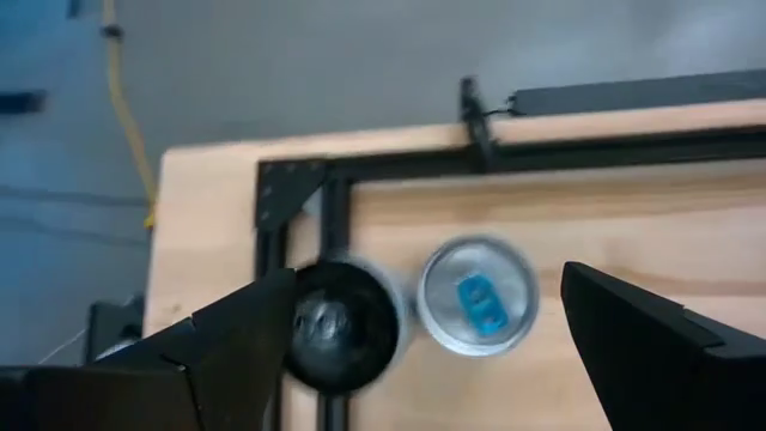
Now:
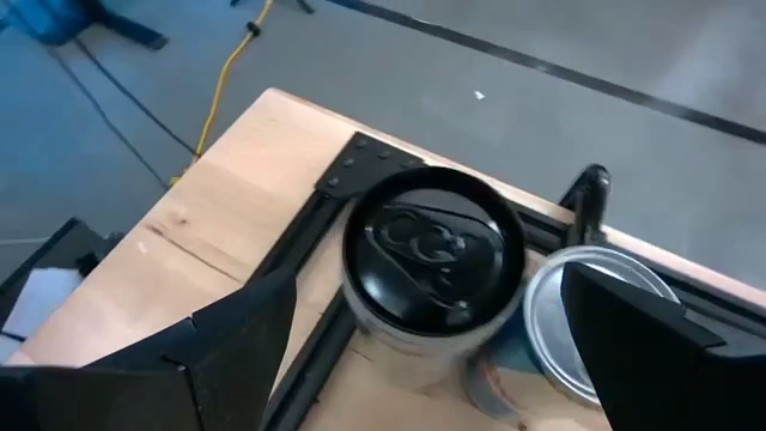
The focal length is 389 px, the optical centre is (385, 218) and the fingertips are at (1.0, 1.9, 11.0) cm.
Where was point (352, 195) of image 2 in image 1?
[287, 219]
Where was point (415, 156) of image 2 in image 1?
[316, 156]
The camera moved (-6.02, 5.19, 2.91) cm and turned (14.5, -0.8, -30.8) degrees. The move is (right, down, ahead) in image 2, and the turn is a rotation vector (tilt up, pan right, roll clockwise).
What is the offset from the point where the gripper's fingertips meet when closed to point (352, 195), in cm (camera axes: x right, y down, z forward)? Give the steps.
In image 1: (287, 219)
Lens distortion: small
With the camera's turn undone = (287, 219) rotated by (-14.5, 0.8, 30.8) degrees = (278, 264)
Disparity in x = 278 - 352 = -74 px
Pixels from centre = 278 - 385 = -107 px
Depth = (focal length * move right - pixels from centre * move ahead) / disparity = (389 * (-6.02) - (-107) * 2.91) / (-74) = (-2341.78 - (-311.37)) / (-74) = -2030.41 / (-74) = 27.4 cm
Right of the camera = (x - centre x) * depth / focal length = (352 - 385) * 27.4 / 389 = -2.3 cm
Down from the camera = (y - centre y) * depth / focal length = (195 - 218) * 27.4 / 389 = -1.6 cm
From the fingertips = (right, down, depth) - fingertips = (-2.3, -1.6, 27.4) - (1.0, 1.9, 11.0) = (-3.3, -3.5, 16.4) cm
Would the fingertips close on that exact spot? no
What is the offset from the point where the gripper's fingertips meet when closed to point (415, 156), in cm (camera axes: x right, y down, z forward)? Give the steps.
In image 1: (316, 156)
Lens distortion: small
With the camera's turn undone = (316, 156) rotated by (-14.5, 0.8, 30.8) degrees = (338, 226)
Disparity in x = 338 - 415 = -77 px
Pixels from centre = 338 - 385 = -47 px
Depth = (focal length * move right - pixels from centre * move ahead) / disparity = (389 * (-6.02) - (-47) * 2.91) / (-77) = (-2341.78 - (-136.77)) / (-77) = -2205.01 / (-77) = 28.6 cm
Right of the camera = (x - centre x) * depth / focal length = (415 - 385) * 28.6 / 389 = 2.2 cm
Down from the camera = (y - centre y) * depth / focal length = (156 - 218) * 28.6 / 389 = -4.6 cm
From the fingertips = (right, down, depth) - fingertips = (2.2, -4.6, 28.6) - (1.0, 1.9, 11.0) = (1.2, -6.5, 17.6) cm
Would the fingertips close on that exact spot? no
